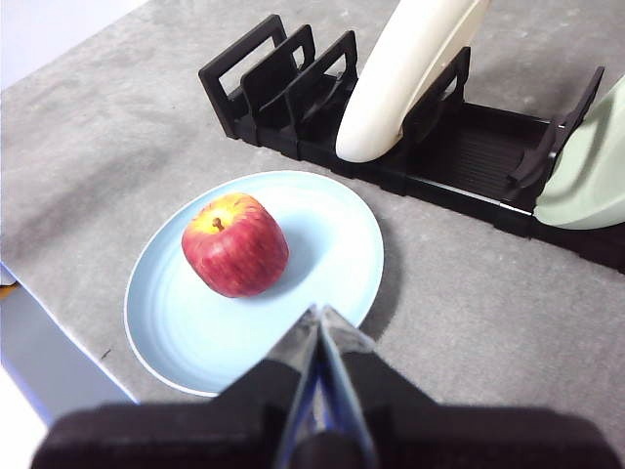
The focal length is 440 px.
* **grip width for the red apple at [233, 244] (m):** 0.06
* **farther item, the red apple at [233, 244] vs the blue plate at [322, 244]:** blue plate
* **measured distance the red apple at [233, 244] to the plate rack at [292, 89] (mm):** 166
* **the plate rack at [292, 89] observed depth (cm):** 39
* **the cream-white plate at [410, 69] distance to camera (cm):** 26
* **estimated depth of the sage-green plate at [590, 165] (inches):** 13
